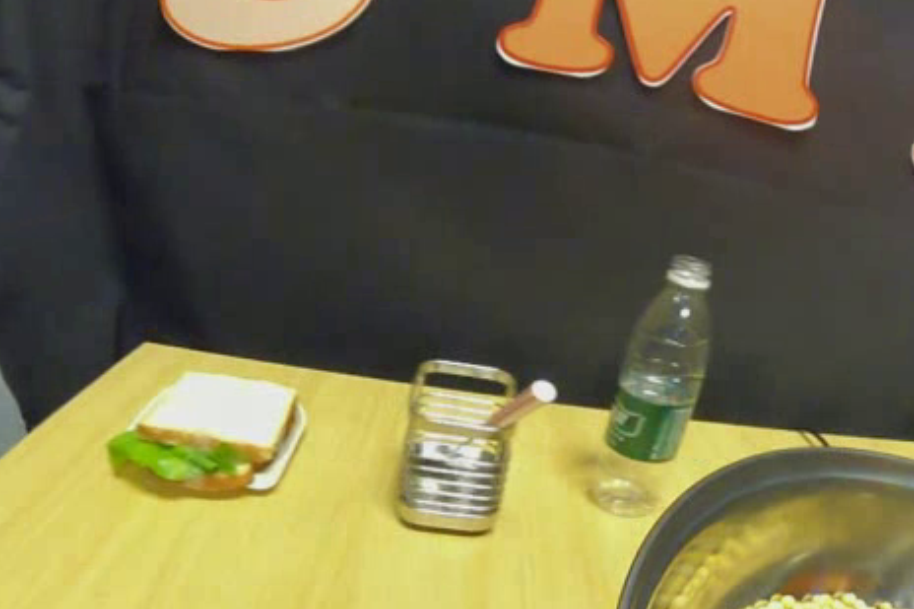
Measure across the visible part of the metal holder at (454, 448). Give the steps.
Actual span: about 7.2 cm
Opposite edges: (407, 440), (506, 453)
Apparent span = sqrt((506 - 407)^2 + (453 - 440)^2) = 100 px
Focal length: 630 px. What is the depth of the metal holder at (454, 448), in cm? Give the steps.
Distance from the camera = focal length * actual span / apparent span = 630 * 7.2 / 100 = 45.4 cm
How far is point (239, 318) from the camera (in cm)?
72.9
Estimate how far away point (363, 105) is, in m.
0.61
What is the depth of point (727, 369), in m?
0.77
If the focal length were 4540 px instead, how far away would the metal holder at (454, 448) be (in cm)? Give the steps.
Distance from the camera = focal length * actual span / apparent span = 4540 * 7.2 / 100 = 326.9 cm
